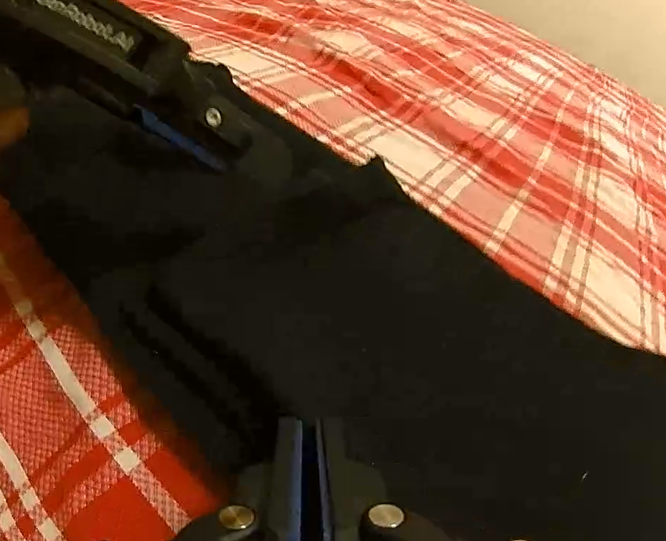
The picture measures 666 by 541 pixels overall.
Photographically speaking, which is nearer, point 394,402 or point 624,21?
point 394,402

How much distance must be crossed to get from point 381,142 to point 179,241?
18.0cm

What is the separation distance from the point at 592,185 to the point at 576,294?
0.630 ft

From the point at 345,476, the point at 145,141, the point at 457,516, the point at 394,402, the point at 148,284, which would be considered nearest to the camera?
the point at 345,476

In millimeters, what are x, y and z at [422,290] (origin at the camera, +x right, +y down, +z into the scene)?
(34, 7, 162)

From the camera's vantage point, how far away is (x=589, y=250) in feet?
0.87

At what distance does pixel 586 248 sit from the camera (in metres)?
0.27

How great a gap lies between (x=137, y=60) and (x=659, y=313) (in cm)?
31.5

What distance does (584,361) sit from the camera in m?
0.14

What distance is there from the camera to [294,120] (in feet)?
0.96

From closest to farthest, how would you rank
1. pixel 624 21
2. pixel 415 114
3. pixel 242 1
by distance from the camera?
pixel 415 114 < pixel 242 1 < pixel 624 21

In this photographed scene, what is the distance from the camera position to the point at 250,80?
0.32 meters

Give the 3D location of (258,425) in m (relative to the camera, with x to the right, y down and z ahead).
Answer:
(-0.022, 0.047, 0.126)

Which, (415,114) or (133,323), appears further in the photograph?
(415,114)

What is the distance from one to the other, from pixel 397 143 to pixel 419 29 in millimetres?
396

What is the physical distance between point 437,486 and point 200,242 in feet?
0.41

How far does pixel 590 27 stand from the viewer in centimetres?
162.2

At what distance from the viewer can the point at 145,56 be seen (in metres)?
0.10

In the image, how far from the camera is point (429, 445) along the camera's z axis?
0.12m

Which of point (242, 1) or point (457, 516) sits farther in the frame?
point (242, 1)

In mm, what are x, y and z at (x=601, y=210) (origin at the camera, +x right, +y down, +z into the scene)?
(228, -56, 322)

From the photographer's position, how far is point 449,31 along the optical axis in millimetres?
661

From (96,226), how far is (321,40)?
0.33 metres
